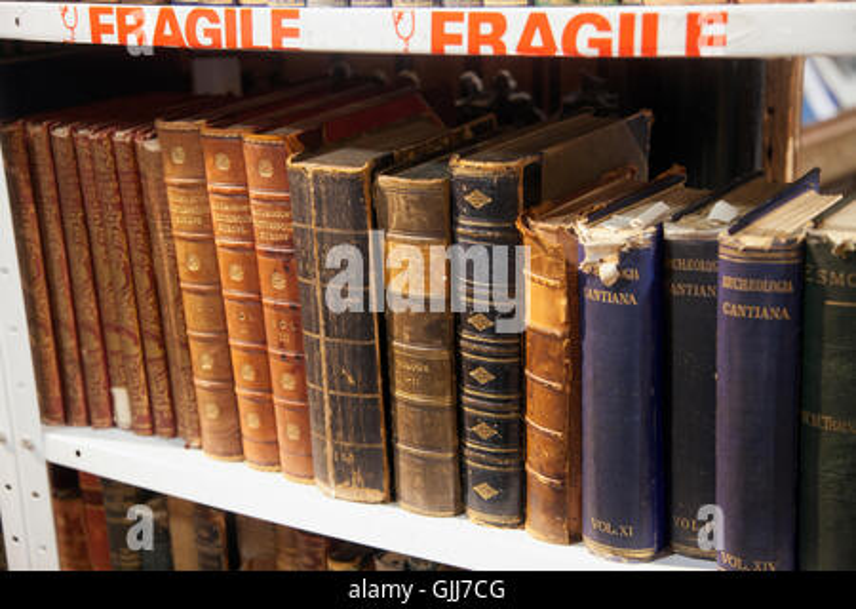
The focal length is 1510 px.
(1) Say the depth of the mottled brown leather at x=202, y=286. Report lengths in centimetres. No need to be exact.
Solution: 99 centimetres
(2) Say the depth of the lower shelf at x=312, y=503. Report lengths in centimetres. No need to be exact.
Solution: 96 centimetres
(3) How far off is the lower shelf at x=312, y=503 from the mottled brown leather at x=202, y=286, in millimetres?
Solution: 160 millimetres
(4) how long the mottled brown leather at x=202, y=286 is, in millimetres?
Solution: 223 millimetres
